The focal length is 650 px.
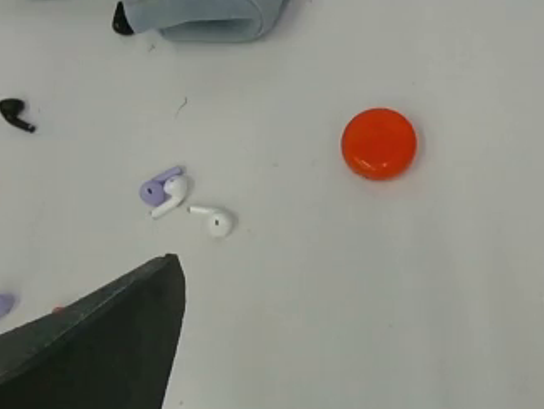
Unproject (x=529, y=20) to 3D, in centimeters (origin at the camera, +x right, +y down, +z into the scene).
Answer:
(18.5, -13.2, 44.4)

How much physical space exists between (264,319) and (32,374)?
0.316m

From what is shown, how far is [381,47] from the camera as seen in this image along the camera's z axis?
458mm

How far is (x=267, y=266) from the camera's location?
413 mm

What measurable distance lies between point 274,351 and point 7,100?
263mm

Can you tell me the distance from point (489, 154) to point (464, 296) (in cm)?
9.7

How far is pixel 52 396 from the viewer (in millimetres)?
94

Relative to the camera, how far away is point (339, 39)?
1.534ft

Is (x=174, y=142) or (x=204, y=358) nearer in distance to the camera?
(x=204, y=358)

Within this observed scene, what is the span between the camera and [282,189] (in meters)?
0.431

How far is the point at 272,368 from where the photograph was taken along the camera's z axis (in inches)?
15.30

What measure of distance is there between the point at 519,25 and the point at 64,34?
0.337m

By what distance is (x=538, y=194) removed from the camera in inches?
15.56

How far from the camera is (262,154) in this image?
443 millimetres

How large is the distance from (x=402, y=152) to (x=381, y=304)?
3.77 inches

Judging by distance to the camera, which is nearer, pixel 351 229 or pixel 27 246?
pixel 351 229

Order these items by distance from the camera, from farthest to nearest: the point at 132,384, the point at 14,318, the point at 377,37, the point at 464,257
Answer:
the point at 377,37, the point at 14,318, the point at 464,257, the point at 132,384

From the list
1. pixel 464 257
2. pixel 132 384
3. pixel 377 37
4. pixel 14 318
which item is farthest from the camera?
pixel 377 37

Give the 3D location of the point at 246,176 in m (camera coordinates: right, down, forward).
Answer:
(-0.016, -0.019, 0.440)

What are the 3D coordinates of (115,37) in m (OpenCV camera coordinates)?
(-0.114, -0.124, 0.503)

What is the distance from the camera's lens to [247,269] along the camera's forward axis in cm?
41.4

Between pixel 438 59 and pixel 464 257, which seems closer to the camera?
pixel 464 257

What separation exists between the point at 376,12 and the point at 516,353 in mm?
260
